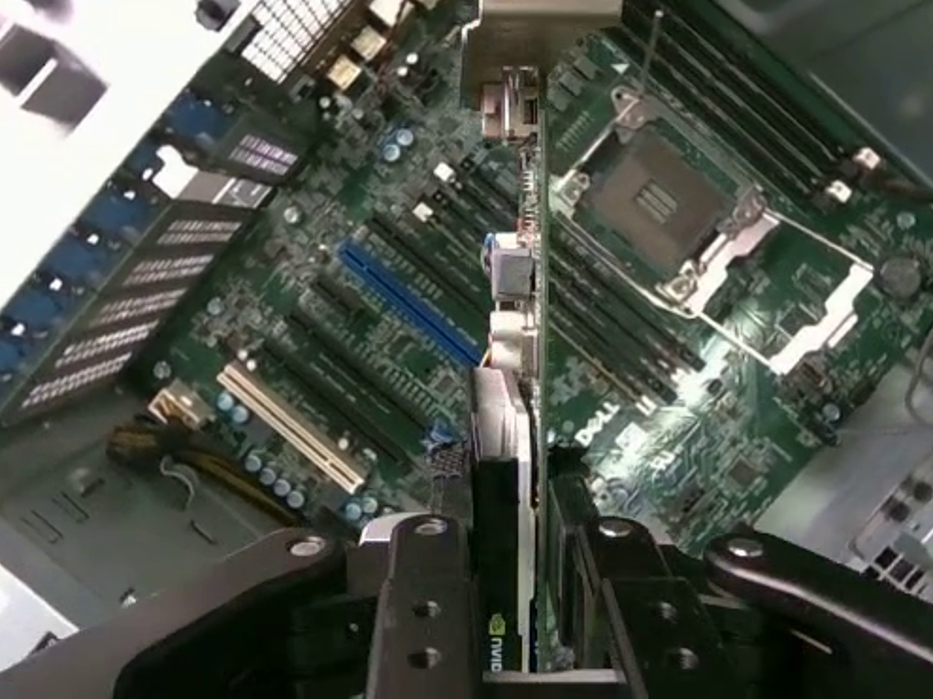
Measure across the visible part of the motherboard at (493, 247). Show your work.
True size ≈ 30.2 cm
Edge pixels: (300, 82), (779, 490)
Apparent size = sqrt((779 - 300)^2 + (490 - 82)^2) = 629 px
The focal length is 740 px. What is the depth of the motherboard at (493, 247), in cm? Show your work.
Depth = focal length * true size / apparent size = 740 * 30.2 / 629 = 35.5 cm
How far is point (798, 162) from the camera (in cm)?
35.5
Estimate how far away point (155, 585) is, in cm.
26.3
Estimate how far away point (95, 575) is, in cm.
24.6
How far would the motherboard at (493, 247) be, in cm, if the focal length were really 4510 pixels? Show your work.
Depth = focal length * true size / apparent size = 4510 * 30.2 / 629 = 216.5 cm
